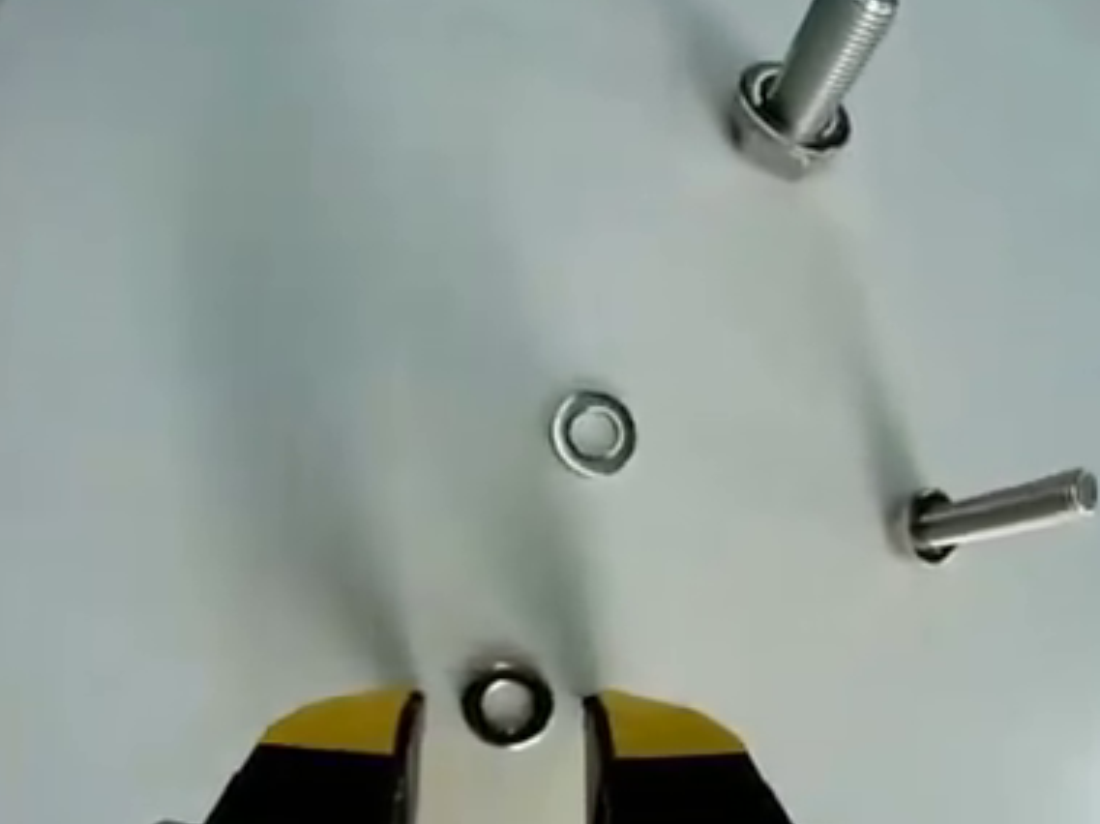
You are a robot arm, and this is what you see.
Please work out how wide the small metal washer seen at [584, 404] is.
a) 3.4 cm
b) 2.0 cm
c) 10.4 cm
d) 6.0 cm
b)
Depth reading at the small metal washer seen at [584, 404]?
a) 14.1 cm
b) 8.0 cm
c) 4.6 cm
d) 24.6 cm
a)
